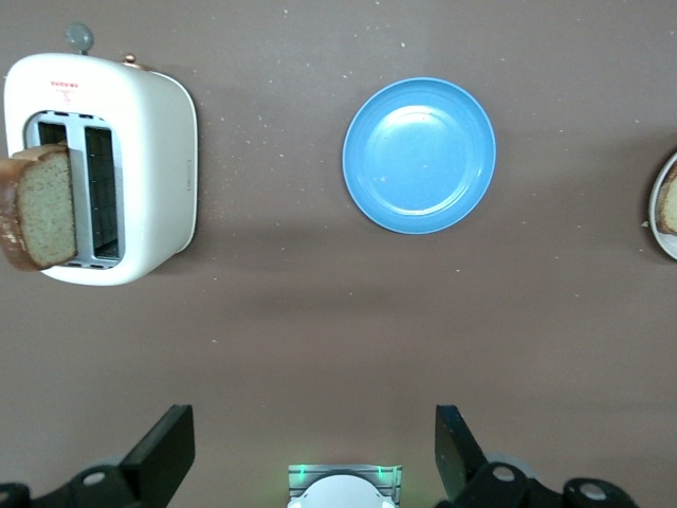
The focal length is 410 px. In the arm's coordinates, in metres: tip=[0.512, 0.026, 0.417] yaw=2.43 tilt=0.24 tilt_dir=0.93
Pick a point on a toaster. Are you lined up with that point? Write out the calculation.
Toaster: at (125, 119)
Going straight down, the gripper lands at: (328, 206)
Error right in the picture: about -0.181 m
Error up in the picture: about 0.118 m
Picture right, in the arm's axes = (cos(yaw), sin(yaw)) = (cos(2.43), sin(2.43)) = (-0.757, 0.653)
Picture up, in the arm's axes = (-sin(yaw), cos(yaw)) = (-0.653, -0.757)
Move = error right * picture right + error up * picture up = -0.181 * (-0.757, 0.653) + 0.118 * (-0.653, -0.757) = (0.060, -0.208) m
Goal = tip + move = (0.512, 0.026) + (0.060, -0.208) = (0.572, -0.182) m
Length of the move = sqrt(0.060^2 + (-0.208)^2) = 0.216 m
Lined up (within 0.02 m)? 0.216 >= 0.02, so no
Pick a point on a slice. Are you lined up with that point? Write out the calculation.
Slice: at (36, 189)
Going straight down, the gripper lands at: (328, 206)
Error right in the picture: about -0.243 m
Error up in the picture: about 0.063 m
Picture right, in the arm's axes = (cos(yaw), sin(yaw)) = (cos(2.43), sin(2.43)) = (-0.757, 0.653)
Picture up, in the arm's axes = (-sin(yaw), cos(yaw)) = (-0.653, -0.757)
Move = error right * picture right + error up * picture up = -0.243 * (-0.757, 0.653) + 0.063 * (-0.653, -0.757) = (0.143, -0.206) m
Goal = tip + move = (0.512, 0.026) + (0.143, -0.206) = (0.655, -0.180) m
Length of the move = sqrt(0.143^2 + (-0.206)^2) = 0.251 m
Lined up (within 0.02 m)? 0.251 >= 0.02, so no
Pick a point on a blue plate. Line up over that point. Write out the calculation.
Blue plate: at (419, 147)
Going straight down, the gripper lands at: (328, 206)
Error right in the picture: about 0.122 m
Error up in the picture: about 0.076 m
Picture right, in the arm's axes = (cos(yaw), sin(yaw)) = (cos(2.43), sin(2.43)) = (-0.757, 0.653)
Picture up, in the arm's axes = (-sin(yaw), cos(yaw)) = (-0.653, -0.757)
Move = error right * picture right + error up * picture up = 0.122 * (-0.757, 0.653) + 0.076 * (-0.653, -0.757) = (-0.142, 0.022) m
Goal = tip + move = (0.512, 0.026) + (-0.142, 0.022) = (0.370, 0.048) m
Length of the move = sqrt((-0.142)^2 + 0.022^2) = 0.144 m
Lined up before the move (within 0.02 m)? 0.144 >= 0.02, so no
